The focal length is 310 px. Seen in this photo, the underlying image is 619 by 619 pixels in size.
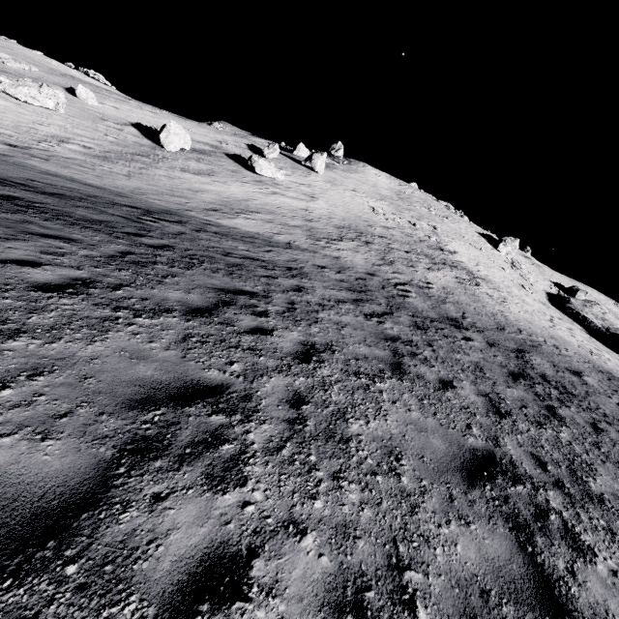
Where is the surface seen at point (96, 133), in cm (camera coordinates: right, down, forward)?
(-1509, -1242, 2191)

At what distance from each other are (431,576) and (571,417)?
280 inches

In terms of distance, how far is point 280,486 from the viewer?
293cm

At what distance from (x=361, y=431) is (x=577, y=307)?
51163mm

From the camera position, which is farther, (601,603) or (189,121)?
(189,121)

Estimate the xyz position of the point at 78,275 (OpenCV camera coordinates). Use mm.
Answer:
(-4093, -609, 5492)

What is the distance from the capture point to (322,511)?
9.30 ft

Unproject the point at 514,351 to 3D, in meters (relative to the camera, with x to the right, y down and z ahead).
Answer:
(7.59, 1.56, 11.48)

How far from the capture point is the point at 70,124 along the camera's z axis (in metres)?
21.4

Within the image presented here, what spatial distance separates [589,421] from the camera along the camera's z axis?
25.0ft

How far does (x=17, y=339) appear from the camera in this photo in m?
3.51

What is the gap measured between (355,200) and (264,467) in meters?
36.1

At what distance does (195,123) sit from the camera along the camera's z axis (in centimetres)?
3775

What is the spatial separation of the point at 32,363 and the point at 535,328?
21.2 meters

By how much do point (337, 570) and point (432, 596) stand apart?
82 cm

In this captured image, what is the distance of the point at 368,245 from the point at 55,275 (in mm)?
18870

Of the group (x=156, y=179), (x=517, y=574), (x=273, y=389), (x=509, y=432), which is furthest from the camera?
(x=156, y=179)

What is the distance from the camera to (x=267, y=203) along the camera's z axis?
74.5 ft

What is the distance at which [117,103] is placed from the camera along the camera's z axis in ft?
103

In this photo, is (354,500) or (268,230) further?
(268,230)

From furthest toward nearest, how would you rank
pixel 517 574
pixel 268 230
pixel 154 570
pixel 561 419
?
pixel 268 230 > pixel 561 419 > pixel 517 574 > pixel 154 570

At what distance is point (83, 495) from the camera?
2.27 meters

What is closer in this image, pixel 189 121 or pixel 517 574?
pixel 517 574
